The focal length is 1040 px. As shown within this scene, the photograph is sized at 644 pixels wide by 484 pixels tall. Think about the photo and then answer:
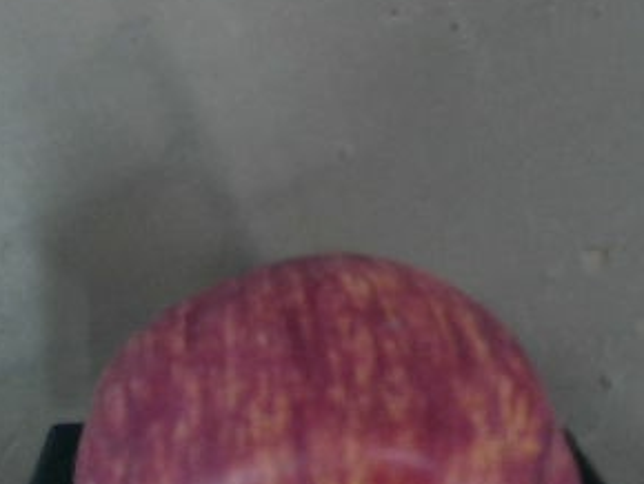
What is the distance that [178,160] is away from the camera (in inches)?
6.20

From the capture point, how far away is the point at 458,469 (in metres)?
0.11

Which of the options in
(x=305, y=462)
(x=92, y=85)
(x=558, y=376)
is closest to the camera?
(x=305, y=462)

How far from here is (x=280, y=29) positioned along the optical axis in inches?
6.06

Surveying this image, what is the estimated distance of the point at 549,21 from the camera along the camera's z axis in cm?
15.8

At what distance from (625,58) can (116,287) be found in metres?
0.09

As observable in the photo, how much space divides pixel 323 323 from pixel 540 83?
0.206ft

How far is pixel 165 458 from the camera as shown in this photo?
0.11m

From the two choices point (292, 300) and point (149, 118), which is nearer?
point (292, 300)

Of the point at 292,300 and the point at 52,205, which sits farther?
the point at 52,205

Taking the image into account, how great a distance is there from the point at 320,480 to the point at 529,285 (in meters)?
0.07

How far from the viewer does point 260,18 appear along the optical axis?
0.502 feet

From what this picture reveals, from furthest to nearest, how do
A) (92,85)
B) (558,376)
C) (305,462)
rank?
1. (558,376)
2. (92,85)
3. (305,462)

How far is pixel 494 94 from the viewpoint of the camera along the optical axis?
0.526 ft

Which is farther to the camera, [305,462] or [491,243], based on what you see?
[491,243]

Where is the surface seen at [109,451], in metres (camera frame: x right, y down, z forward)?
(-0.024, 0.024, 0.118)

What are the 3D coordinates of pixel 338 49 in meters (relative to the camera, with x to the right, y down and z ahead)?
(0.003, -0.029, 0.156)

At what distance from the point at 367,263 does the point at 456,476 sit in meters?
0.03

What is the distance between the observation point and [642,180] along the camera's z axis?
0.17 m

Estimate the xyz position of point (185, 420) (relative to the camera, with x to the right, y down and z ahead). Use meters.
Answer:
(-0.015, 0.019, 0.114)

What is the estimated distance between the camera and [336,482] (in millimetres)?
109

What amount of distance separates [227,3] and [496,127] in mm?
45
